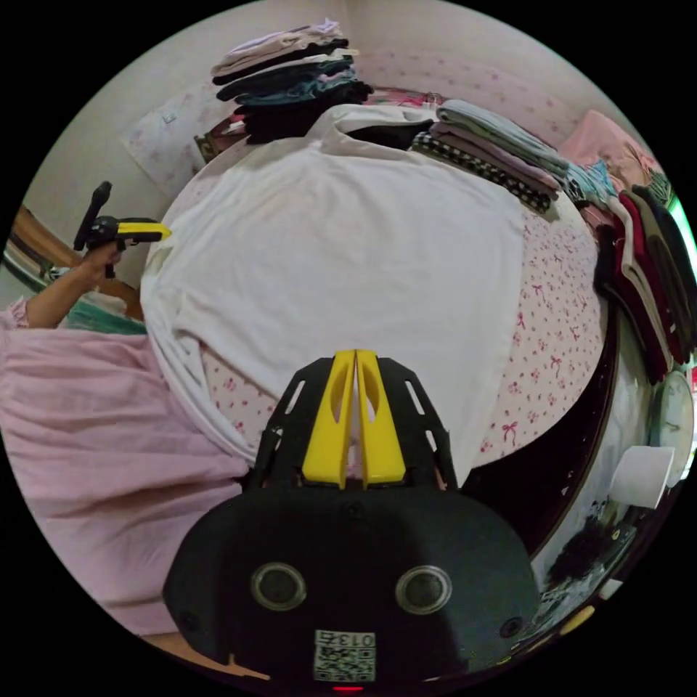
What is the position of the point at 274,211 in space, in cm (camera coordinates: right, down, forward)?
(-16.0, -30.7, 36.0)

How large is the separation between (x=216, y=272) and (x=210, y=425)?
286mm

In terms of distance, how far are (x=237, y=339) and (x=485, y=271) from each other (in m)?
0.430

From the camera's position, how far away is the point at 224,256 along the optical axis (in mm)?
345

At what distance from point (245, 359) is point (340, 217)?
0.305m

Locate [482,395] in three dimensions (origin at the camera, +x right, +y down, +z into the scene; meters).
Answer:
(0.188, 0.057, 0.247)

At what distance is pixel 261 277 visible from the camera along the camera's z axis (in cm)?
32.0

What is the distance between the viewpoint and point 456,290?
0.283 m

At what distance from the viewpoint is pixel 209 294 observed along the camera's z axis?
329 millimetres

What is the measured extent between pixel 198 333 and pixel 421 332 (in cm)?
37.7

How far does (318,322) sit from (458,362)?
0.679 feet

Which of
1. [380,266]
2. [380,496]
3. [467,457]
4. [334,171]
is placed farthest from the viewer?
[334,171]

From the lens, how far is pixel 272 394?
27.7 centimetres

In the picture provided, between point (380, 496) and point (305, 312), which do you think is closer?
point (380, 496)

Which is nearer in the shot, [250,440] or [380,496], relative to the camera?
[380,496]

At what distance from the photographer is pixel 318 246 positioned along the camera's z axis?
12.71 inches

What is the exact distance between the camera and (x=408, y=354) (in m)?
0.269

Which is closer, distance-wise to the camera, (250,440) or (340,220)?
(250,440)

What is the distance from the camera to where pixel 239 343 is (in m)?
0.299

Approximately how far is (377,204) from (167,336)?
0.505 metres

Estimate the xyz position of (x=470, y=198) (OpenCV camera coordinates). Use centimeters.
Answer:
(27.9, -35.4, 33.3)

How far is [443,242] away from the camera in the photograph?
1.000ft

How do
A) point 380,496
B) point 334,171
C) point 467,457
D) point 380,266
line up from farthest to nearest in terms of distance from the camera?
point 334,171 > point 380,266 > point 467,457 > point 380,496
